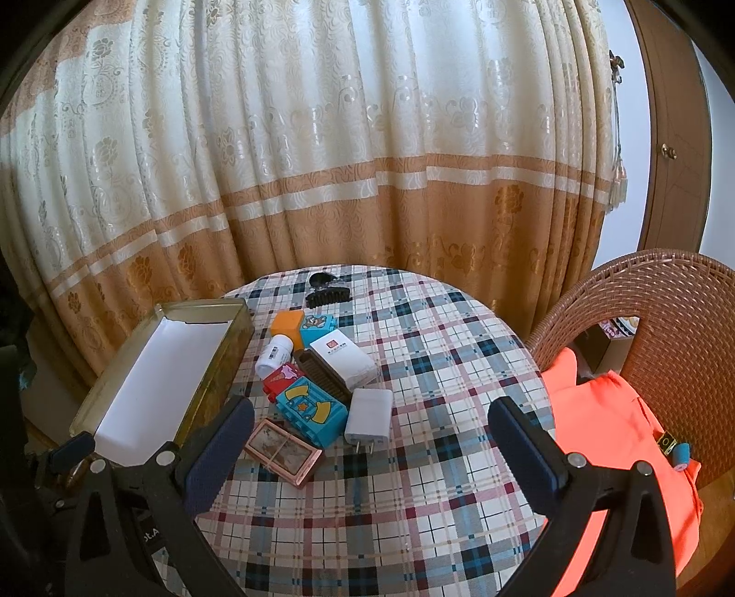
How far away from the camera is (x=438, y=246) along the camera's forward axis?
0.656 meters

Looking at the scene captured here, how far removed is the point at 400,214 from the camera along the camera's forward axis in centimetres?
54.2

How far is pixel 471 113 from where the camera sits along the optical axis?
450 millimetres

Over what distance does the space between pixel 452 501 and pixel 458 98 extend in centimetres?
65.8

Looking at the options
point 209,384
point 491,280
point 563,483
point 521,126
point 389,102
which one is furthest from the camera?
point 491,280

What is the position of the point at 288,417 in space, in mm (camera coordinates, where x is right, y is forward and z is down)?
(-77, 244, 95)

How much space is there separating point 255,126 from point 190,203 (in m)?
0.256

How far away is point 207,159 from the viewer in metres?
0.419

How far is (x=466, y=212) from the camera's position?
58.7cm

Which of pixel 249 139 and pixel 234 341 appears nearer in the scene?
pixel 234 341

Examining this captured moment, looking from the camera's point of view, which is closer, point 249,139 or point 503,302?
point 249,139

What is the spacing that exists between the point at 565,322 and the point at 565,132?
43.0 cm

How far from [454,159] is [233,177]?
459 mm

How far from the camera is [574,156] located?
17.30 inches

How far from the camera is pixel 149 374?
312 millimetres

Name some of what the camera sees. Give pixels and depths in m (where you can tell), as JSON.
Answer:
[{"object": "orange cloth", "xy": [611, 436]}, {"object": "wooden door", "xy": [675, 138]}, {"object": "white box", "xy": [345, 358], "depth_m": 0.301}, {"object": "pink case", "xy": [283, 453], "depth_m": 0.222}, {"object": "wicker chair", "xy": [666, 331]}, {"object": "brown comb", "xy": [324, 377], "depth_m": 0.301}]

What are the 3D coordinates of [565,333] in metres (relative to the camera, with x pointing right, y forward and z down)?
(0.305, 0.365, 0.026)

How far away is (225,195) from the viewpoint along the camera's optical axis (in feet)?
1.599
